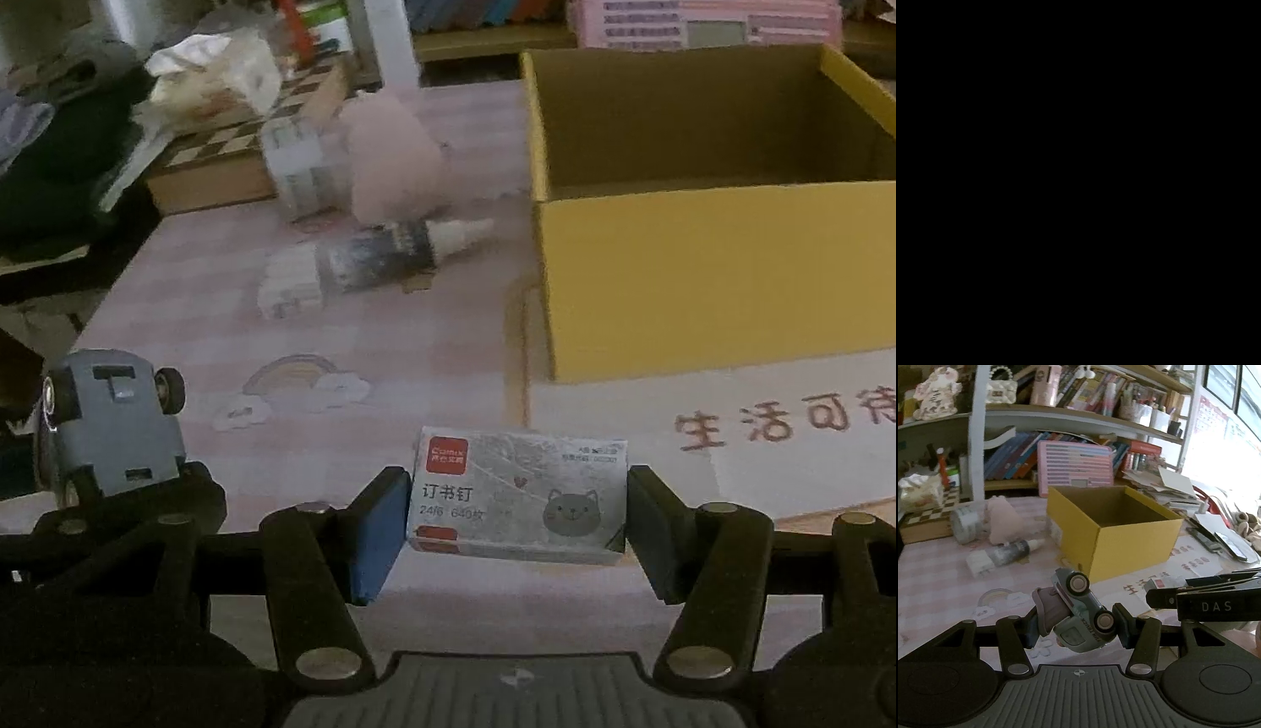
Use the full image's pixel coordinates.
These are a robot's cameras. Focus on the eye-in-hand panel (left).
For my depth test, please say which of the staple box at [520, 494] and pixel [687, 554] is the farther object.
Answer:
staple box at [520, 494]
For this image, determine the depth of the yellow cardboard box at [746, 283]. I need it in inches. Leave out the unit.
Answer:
11.1
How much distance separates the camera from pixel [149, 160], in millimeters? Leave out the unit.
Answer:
609
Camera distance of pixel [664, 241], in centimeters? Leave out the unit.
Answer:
26.9
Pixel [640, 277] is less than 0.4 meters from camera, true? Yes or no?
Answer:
yes
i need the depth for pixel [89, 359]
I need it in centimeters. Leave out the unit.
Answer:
15.4
